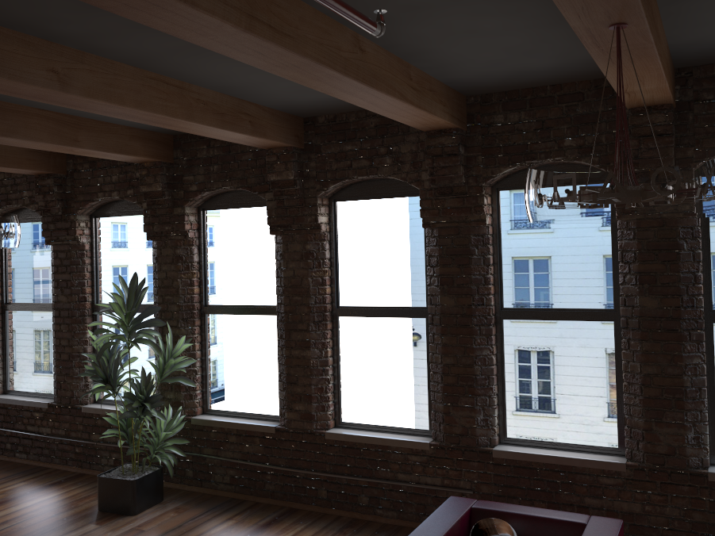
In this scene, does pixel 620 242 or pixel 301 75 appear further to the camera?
pixel 620 242

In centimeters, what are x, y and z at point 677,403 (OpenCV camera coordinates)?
(216, 92, 479)

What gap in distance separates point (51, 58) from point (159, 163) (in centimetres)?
283

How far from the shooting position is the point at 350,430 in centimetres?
607

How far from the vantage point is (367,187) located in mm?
5991

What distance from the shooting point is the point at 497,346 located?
18.1 ft

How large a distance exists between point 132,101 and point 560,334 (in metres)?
3.44

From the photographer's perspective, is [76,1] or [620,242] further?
[620,242]

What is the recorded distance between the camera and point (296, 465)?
621 centimetres

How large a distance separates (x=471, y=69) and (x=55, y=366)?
5.59 metres

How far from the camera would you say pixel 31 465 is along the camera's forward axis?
773 cm

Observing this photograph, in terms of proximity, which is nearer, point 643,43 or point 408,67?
point 643,43

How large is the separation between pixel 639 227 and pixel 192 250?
403cm

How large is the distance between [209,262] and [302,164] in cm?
151

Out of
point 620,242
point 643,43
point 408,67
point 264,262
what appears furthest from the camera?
point 264,262

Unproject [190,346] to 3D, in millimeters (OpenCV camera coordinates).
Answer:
(-1600, 749, 6794)

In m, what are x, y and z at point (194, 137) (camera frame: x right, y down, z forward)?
(-1.54, -1.23, 6.59)

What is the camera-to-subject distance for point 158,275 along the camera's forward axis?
6.89 meters

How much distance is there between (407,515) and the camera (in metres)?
5.74

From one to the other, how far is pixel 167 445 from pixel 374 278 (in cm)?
253

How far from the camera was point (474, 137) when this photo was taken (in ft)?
17.5

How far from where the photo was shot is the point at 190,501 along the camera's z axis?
21.2 feet

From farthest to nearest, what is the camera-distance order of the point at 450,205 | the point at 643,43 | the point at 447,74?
the point at 450,205 > the point at 447,74 > the point at 643,43
